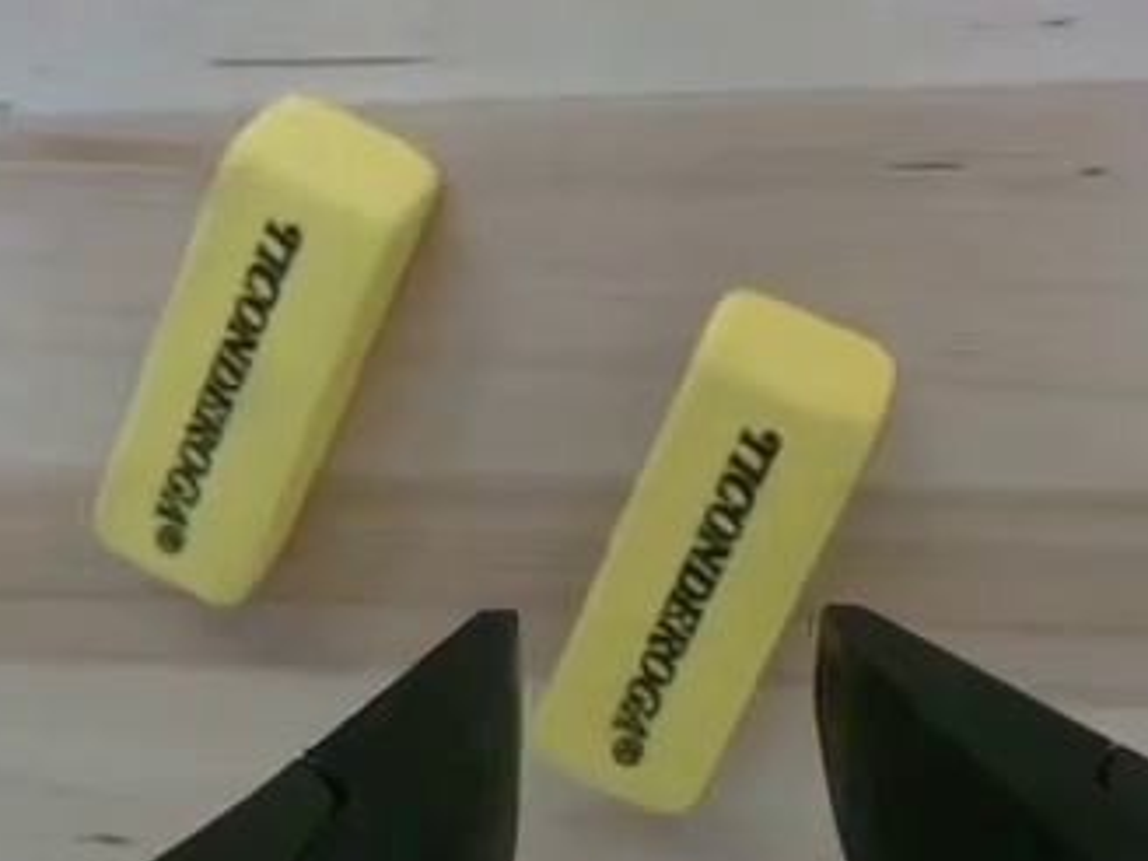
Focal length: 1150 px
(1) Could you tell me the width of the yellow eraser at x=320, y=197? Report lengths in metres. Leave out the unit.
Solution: 0.023
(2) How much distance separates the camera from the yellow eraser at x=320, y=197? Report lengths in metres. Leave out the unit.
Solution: 0.125
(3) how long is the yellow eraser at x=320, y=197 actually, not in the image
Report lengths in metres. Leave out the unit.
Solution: 0.059
